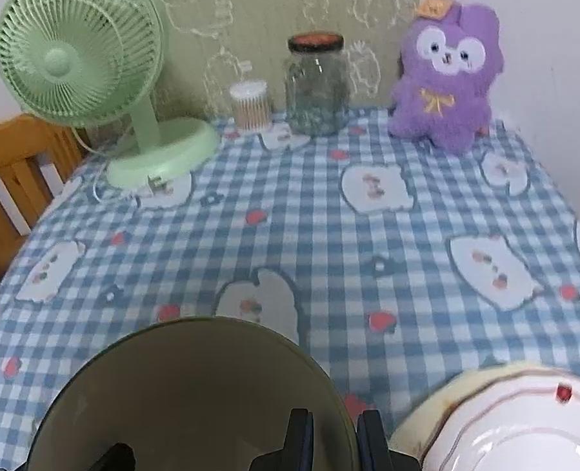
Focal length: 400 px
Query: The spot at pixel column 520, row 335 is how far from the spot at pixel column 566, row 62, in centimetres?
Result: 50.4 cm.
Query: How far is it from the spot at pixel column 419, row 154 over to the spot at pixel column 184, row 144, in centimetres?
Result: 31.5 cm.
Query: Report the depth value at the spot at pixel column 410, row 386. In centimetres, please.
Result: 26.4 cm.
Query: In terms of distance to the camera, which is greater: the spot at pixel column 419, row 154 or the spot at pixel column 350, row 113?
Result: The spot at pixel column 350, row 113.
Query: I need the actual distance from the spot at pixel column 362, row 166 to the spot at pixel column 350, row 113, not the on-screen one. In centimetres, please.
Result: 15.3 cm.
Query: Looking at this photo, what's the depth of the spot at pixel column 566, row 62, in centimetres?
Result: 49.4 cm.
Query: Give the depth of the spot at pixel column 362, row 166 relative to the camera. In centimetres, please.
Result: 48.6 cm.
